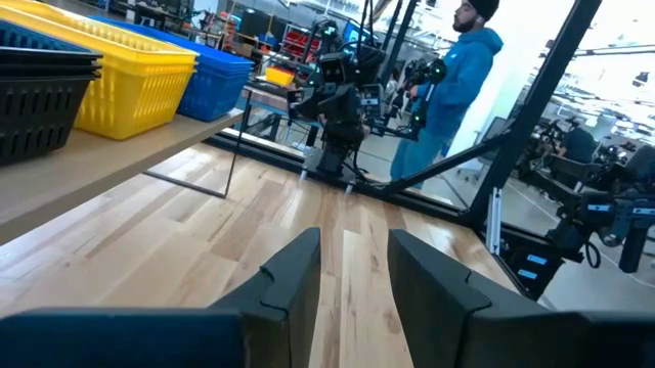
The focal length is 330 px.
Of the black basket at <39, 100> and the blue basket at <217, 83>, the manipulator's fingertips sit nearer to the black basket.
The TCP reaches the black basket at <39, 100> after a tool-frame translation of 0.17 m left, 0.04 m up and 0.08 m forward.
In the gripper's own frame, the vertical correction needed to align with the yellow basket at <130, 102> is 0.03 m up.
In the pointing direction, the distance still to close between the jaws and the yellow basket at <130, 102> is 0.15 m.
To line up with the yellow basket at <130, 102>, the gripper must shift left.
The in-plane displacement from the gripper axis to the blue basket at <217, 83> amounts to 0.13 m left and 0.04 m up.
